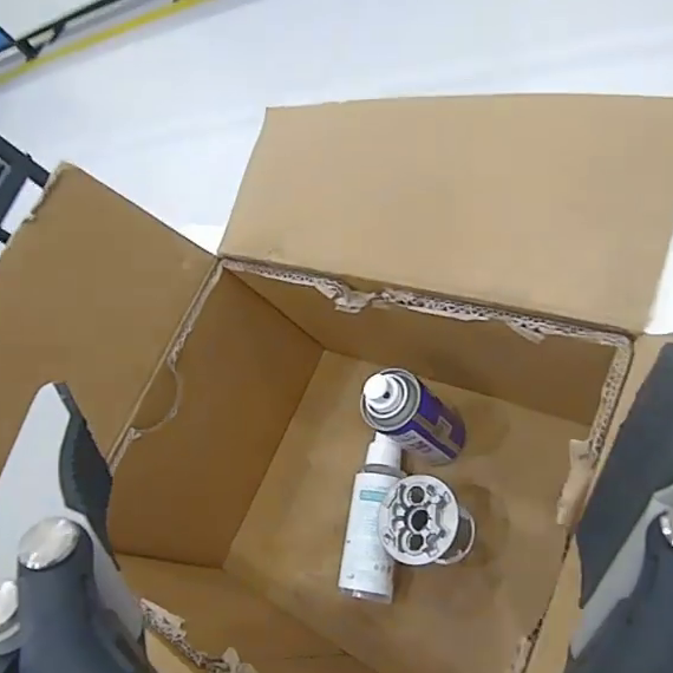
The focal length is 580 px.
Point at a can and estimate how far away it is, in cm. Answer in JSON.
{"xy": [410, 411], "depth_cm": 35.9}
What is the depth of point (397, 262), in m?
0.33
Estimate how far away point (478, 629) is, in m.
0.37
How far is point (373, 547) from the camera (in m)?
0.39
